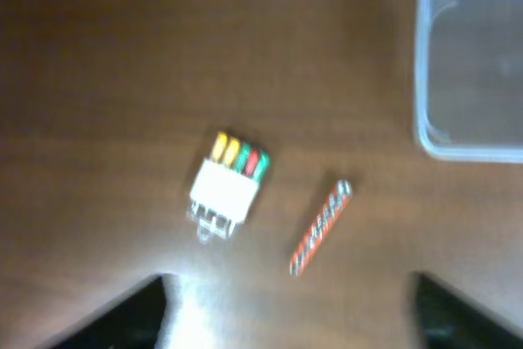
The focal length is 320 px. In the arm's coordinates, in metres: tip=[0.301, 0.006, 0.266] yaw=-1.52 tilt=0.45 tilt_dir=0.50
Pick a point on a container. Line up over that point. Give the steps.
Container: at (510, 60)
Going straight down, the gripper lands at: (342, 196)
Offset right in the image ≈ 0.168 m
Offset up in the image ≈ 0.143 m
Image right, in the arm's axes = (cos(yaw), sin(yaw)) = (cos(-1.52), sin(-1.52)) = (0.051, -0.999)
Image up, in the arm's axes = (-sin(yaw), cos(yaw)) = (0.999, 0.051)
Move = offset right × image right + offset up × image up = 0.168 × (0.051, -0.999) + 0.143 × (0.999, 0.051) = (0.151, -0.161) m
Target = tip + move = (0.301, 0.006) + (0.151, -0.161) = (0.452, -0.155) m
Distance to move = √(0.151² + (-0.161)²) = 0.221 m
Lined up before the move (within 0.02 m)? 0.221 ≥ 0.02, so no
